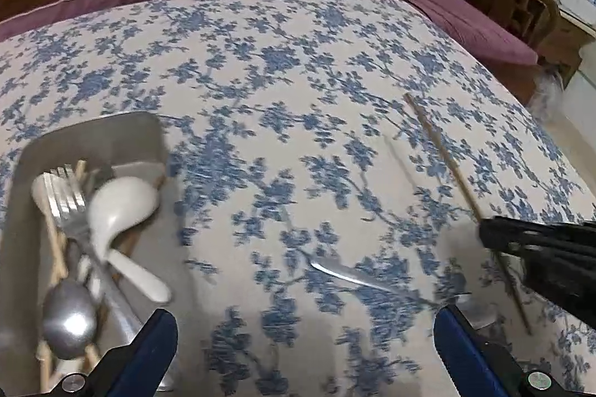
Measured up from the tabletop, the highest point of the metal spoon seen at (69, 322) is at 0.019 meters.
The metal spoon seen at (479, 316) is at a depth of 0.233 meters.
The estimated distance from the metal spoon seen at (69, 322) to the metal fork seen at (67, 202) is 0.093 meters.
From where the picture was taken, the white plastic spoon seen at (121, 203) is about 0.214 meters away.
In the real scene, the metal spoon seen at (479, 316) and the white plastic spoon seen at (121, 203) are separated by 0.277 meters, point to point.
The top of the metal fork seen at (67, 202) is 0.026 meters above the tabletop.
